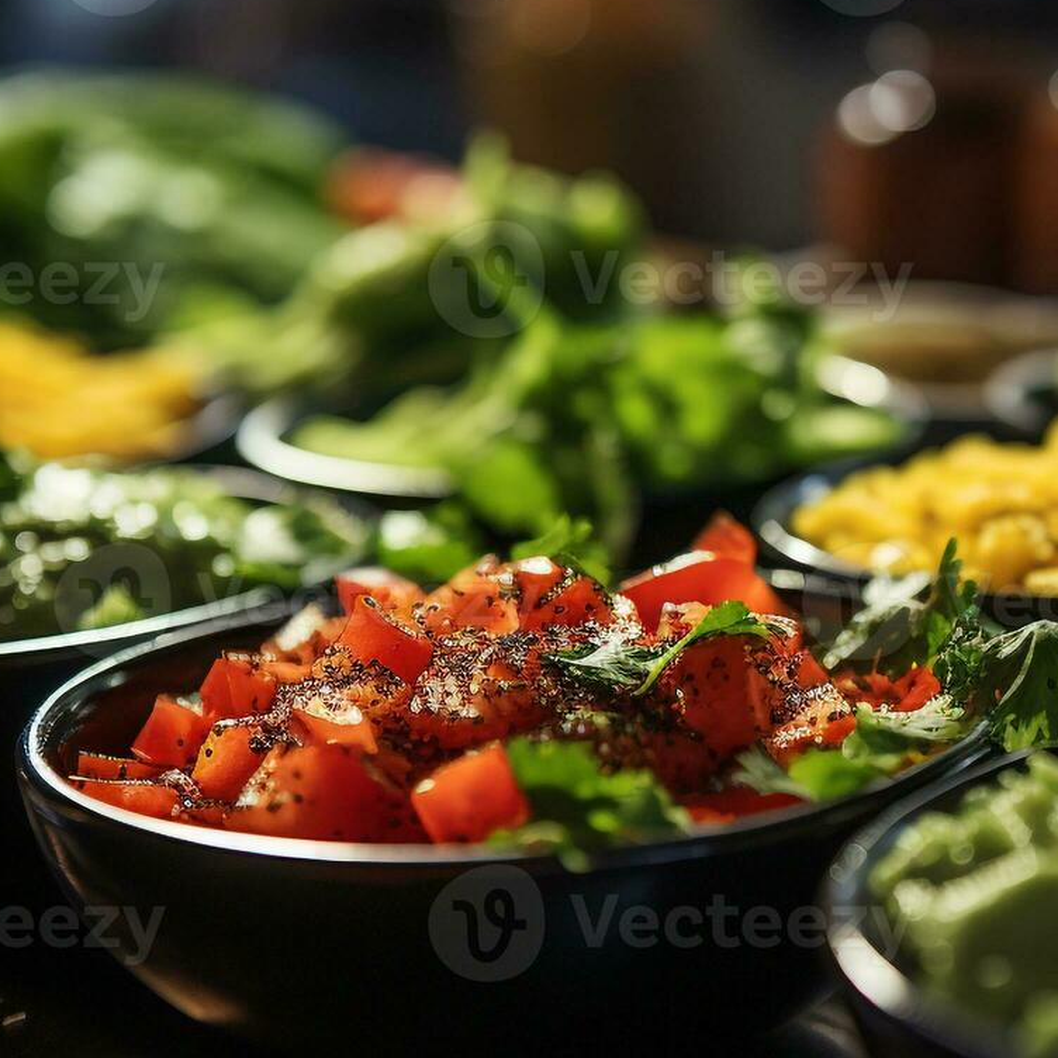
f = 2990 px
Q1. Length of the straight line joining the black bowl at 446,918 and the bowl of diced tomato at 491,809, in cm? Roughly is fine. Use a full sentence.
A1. A straight line from the black bowl at 446,918 to the bowl of diced tomato at 491,809 would be 2 cm long.

